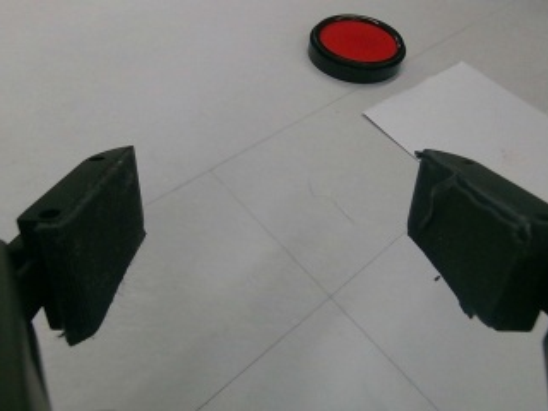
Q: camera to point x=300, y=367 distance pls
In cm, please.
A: roughly 15 cm
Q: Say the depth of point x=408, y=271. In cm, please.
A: roughly 18 cm
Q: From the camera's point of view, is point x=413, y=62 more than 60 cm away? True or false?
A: false
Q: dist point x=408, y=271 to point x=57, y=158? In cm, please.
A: roughly 19 cm
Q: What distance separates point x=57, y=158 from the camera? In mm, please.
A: roughly 195 mm
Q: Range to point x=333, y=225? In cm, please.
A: roughly 19 cm
